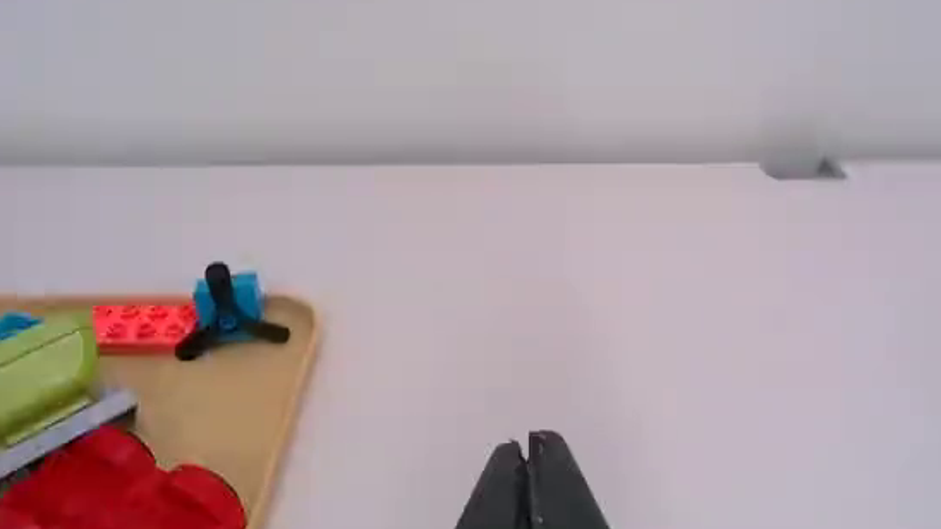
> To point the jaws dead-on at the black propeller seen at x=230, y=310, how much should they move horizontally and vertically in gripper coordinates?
Left 161 millimetres and down 126 millimetres
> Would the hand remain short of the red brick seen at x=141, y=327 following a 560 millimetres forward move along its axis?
Nope
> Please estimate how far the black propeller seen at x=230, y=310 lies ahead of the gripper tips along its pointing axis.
237 millimetres
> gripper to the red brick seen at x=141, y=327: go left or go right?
Left
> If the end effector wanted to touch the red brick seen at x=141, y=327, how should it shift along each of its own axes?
Left 213 millimetres, down 137 millimetres and forward 236 millimetres
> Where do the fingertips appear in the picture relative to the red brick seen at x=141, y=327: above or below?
Below
